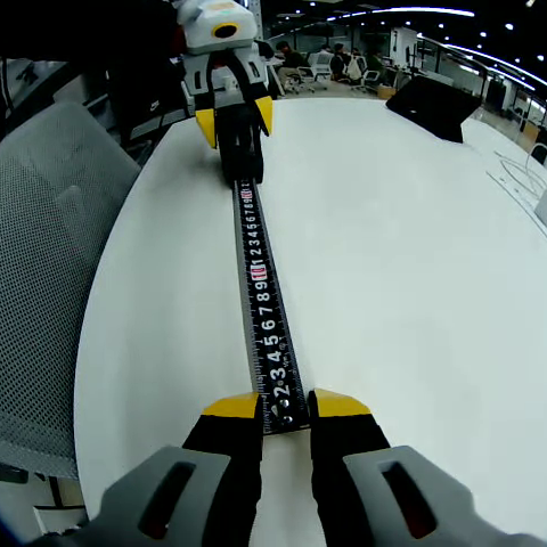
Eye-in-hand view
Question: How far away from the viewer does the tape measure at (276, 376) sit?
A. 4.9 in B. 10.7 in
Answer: A

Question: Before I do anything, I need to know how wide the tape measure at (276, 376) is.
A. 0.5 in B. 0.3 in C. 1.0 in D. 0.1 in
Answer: C

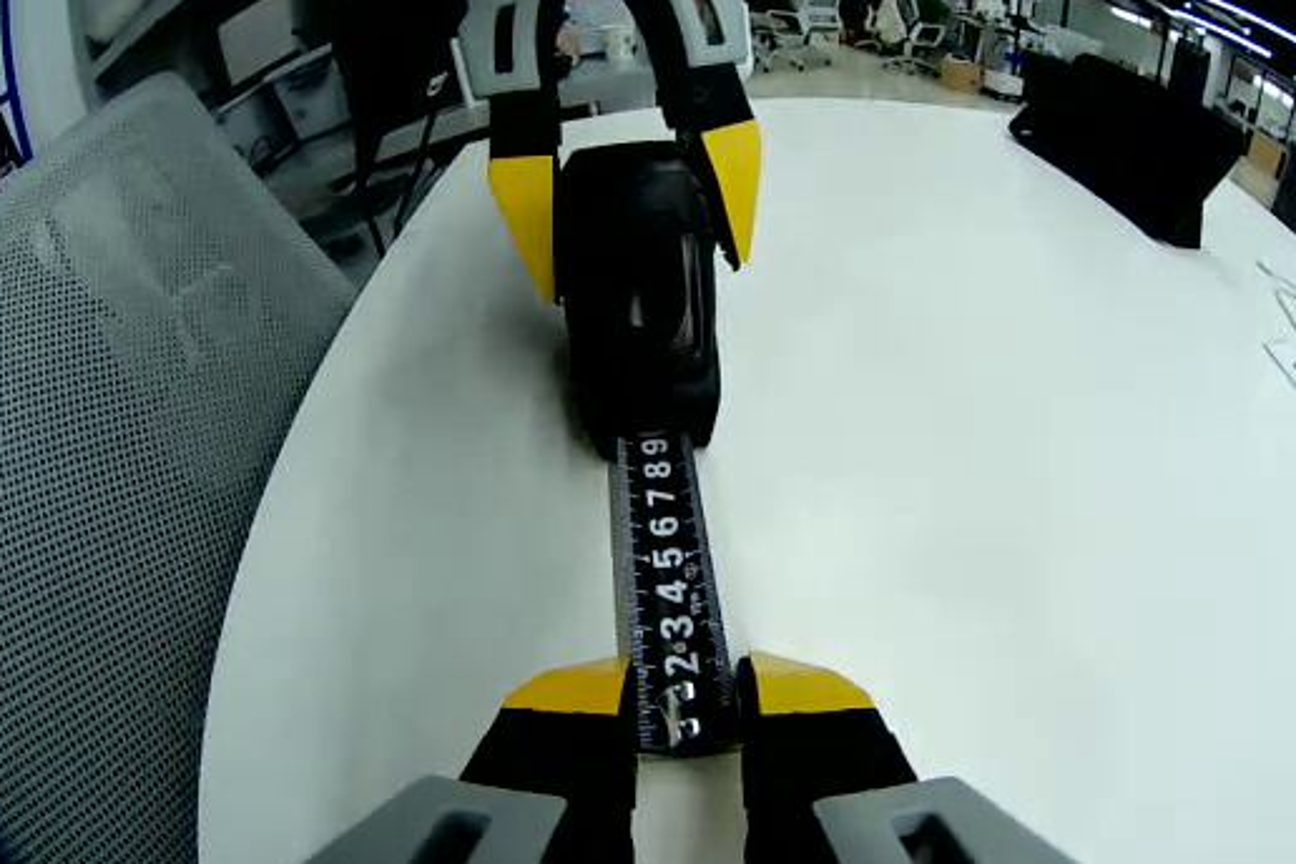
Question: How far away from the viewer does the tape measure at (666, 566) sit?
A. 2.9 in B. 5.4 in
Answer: B

